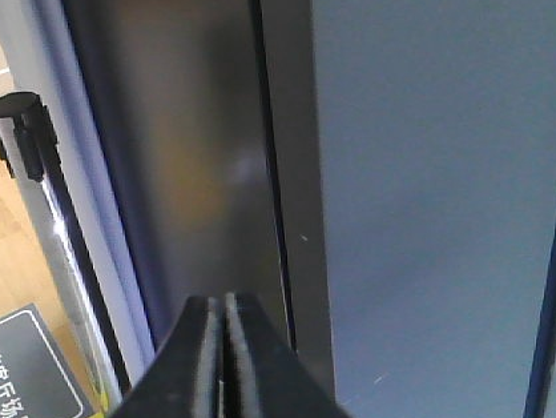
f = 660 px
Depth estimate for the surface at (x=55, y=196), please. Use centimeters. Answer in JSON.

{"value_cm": 85.0}

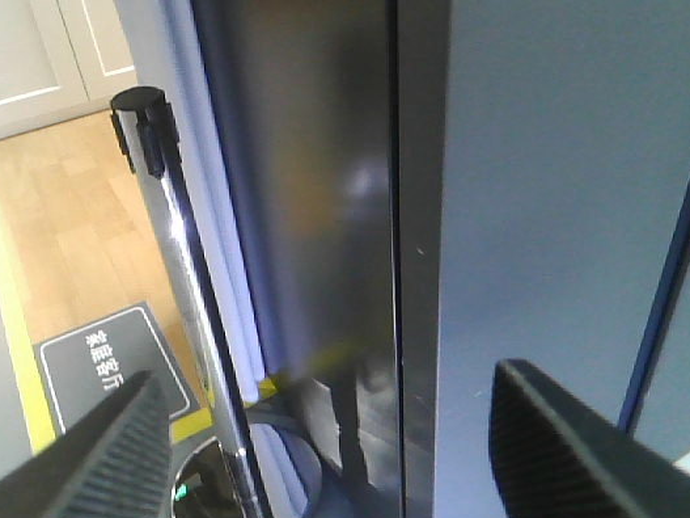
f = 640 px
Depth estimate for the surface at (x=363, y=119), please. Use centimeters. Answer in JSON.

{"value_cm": 63.2}

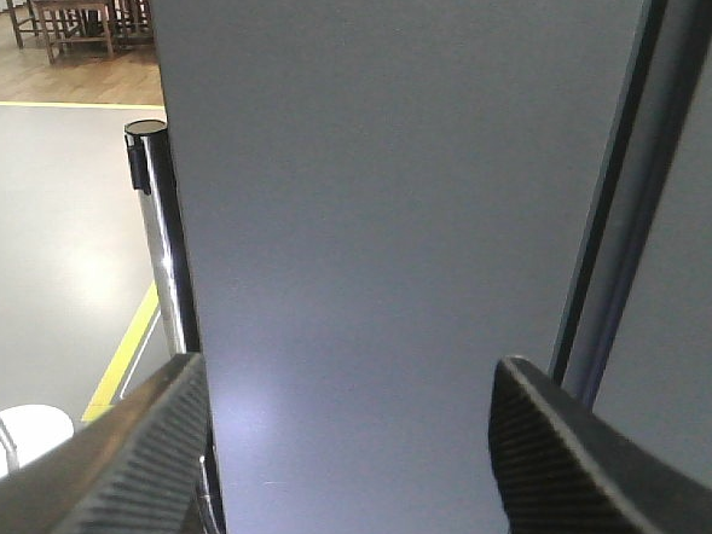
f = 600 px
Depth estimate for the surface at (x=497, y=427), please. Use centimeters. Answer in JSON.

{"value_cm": 11.7}

